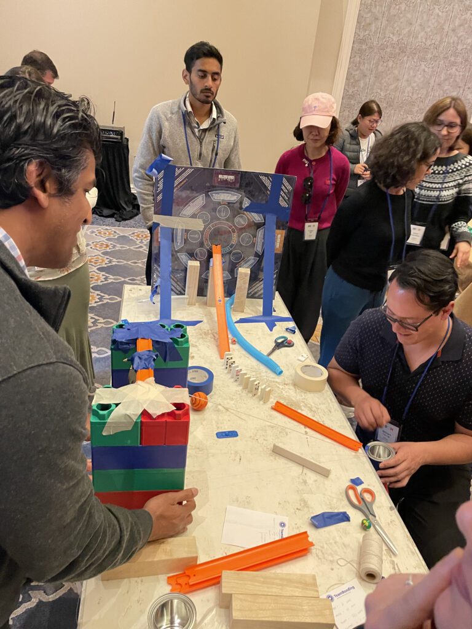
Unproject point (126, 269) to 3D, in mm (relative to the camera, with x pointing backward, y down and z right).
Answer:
(-3889, -388, -951)

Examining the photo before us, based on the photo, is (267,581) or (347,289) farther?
(347,289)

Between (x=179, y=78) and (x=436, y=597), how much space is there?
218 inches

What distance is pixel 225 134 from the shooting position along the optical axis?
2525 millimetres

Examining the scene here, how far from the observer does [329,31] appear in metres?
4.94

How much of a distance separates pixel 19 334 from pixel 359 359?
48.8 inches

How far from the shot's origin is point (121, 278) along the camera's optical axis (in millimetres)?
3734

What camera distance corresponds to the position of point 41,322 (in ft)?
1.94

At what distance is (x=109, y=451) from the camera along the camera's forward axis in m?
0.85

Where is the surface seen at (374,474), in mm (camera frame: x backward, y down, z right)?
(-1154, 414, 359)

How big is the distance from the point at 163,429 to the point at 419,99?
5561mm

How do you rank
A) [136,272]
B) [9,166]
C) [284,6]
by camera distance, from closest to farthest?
[9,166] → [136,272] → [284,6]

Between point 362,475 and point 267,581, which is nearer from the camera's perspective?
point 267,581

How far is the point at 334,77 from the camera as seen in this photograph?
5059 mm

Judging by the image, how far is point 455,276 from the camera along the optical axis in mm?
1340

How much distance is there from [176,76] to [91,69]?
0.92 m

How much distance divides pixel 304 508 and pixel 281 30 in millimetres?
5208

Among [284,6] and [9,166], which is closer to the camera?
[9,166]

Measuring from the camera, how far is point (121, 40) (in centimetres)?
479

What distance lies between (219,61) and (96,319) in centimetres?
179

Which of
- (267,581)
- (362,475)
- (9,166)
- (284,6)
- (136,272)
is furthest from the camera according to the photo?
(284,6)

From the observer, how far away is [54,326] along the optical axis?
72 cm

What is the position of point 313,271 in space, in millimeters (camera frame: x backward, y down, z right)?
(-2611, -254, 455)
